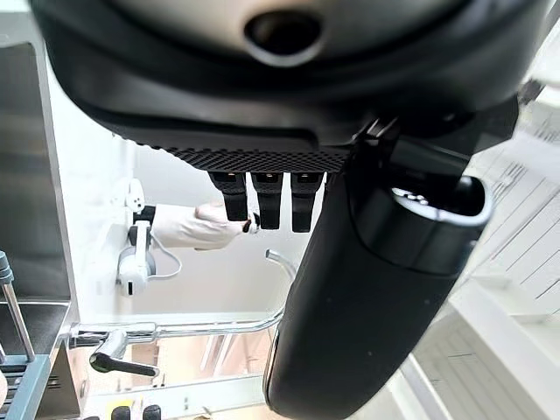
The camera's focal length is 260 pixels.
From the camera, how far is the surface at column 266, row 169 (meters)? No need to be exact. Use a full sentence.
From the lens, the surface at column 266, row 169 is about 0.10 m away.

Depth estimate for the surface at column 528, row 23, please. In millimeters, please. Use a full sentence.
The surface at column 528, row 23 appears at a camera distance of 41 mm.

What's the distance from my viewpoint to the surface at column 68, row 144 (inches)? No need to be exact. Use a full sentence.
The range from the camera to the surface at column 68, row 144 is 14 in.

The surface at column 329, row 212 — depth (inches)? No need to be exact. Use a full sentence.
The surface at column 329, row 212 appears at a camera distance of 3 in.

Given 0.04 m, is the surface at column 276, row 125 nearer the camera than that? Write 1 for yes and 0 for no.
0

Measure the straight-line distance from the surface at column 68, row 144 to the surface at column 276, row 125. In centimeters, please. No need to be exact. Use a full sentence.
Measured point to point, the surface at column 68, row 144 and the surface at column 276, row 125 are 43 cm apart.

